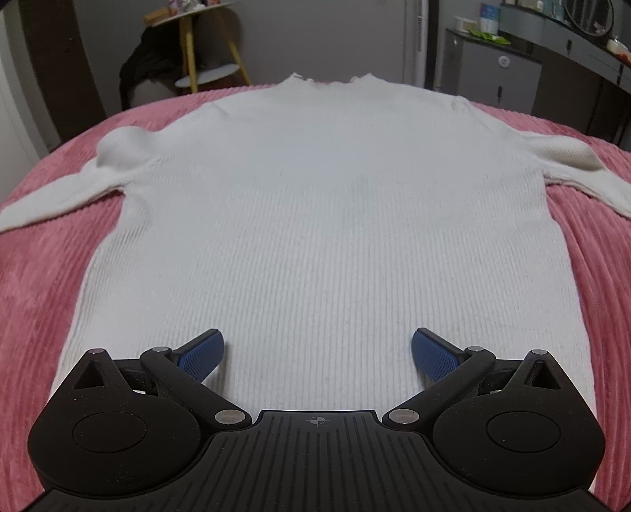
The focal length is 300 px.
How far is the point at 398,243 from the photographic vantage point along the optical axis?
0.623 ft

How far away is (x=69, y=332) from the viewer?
159 mm

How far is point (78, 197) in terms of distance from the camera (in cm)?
26.5

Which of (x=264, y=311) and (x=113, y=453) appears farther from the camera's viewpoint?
(x=264, y=311)

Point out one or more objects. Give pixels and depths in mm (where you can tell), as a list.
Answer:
- wide pink ribbed bedspread (36,283)
- white ribbed sweater (315,220): 210 mm

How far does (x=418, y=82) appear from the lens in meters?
1.256

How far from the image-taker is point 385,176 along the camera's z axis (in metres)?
0.238

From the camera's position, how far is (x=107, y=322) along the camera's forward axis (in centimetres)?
16.2

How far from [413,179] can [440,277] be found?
10.2 cm

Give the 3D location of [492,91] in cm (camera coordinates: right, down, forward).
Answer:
(80.7, -77.8, 100.3)

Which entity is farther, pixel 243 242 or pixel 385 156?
pixel 385 156

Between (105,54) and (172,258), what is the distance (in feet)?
8.093

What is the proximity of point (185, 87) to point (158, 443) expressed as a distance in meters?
1.766

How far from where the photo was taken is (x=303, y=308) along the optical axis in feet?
0.533

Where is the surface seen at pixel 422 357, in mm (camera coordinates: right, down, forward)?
(50, 44, 126)

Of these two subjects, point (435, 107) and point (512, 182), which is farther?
point (435, 107)

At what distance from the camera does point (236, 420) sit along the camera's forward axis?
6.1 cm

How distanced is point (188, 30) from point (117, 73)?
97.6 centimetres
